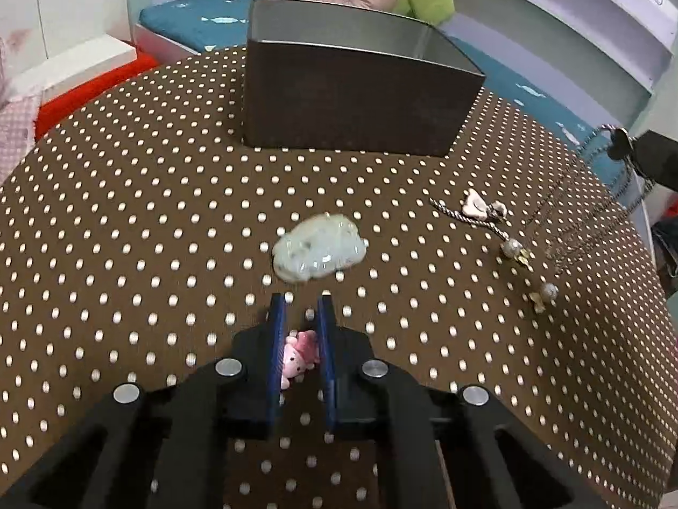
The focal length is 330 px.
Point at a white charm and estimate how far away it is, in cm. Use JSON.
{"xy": [325, 244], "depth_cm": 14.9}
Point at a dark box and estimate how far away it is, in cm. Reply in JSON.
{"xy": [334, 76], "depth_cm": 16.0}
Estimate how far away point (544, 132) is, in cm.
28.6
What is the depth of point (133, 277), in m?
0.132
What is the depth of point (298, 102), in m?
0.172
